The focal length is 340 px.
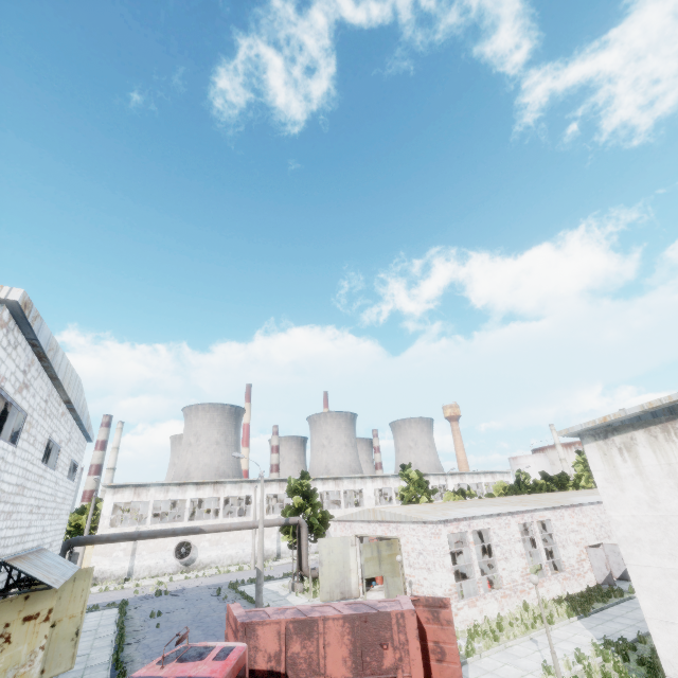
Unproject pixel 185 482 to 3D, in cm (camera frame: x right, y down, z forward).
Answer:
(-1954, 1833, 4328)

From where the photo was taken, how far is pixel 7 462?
980 centimetres

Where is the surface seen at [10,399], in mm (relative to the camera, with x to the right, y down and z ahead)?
(-8998, 1666, 9273)

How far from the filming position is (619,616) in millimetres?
17703

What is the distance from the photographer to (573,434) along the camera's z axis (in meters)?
12.5

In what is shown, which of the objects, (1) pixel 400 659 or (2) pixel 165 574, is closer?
(1) pixel 400 659

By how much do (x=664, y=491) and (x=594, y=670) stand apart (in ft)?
26.1

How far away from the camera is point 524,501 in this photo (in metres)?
27.1

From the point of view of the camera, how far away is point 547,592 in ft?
68.8

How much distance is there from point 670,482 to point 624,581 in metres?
21.4

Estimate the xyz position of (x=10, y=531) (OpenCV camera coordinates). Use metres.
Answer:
(-10.63, 6.21, 10.95)

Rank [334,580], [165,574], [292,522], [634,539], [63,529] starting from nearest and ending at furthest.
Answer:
1. [634,539]
2. [63,529]
3. [334,580]
4. [292,522]
5. [165,574]

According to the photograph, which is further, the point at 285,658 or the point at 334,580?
the point at 334,580

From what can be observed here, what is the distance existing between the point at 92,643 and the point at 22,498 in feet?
47.6

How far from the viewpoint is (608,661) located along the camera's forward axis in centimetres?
1317

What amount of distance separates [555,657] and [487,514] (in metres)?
9.95

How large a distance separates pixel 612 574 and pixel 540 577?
7164mm

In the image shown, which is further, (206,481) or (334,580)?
(206,481)

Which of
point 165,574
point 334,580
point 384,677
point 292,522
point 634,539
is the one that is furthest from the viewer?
point 165,574

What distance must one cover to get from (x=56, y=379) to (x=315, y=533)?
1042 inches

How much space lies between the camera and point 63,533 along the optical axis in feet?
64.5

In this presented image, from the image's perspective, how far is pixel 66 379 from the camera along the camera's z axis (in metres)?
13.3

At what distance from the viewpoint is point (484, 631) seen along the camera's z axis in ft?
52.0
